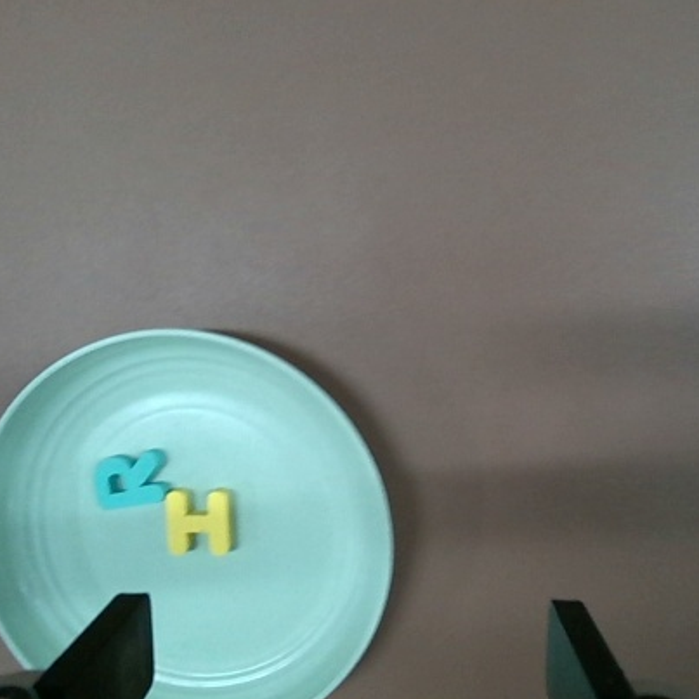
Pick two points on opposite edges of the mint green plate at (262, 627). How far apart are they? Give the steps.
Physical size: about 19.8 cm
Edges: (6, 414), (363, 651)
Size in the image = sqrt((363 - 6)^2 + (651 - 414)^2) = 429 px
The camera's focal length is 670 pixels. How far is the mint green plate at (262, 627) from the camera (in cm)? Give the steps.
Depth = focal length * physical size / size in the image = 670 * 19.8 / 429 = 30.9 cm
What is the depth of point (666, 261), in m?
0.309
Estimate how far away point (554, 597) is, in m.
0.328
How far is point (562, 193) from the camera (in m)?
0.309
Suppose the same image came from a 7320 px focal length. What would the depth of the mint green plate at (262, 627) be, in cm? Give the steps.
Depth = focal length * physical size / size in the image = 7320 * 19.8 / 429 = 337.8 cm
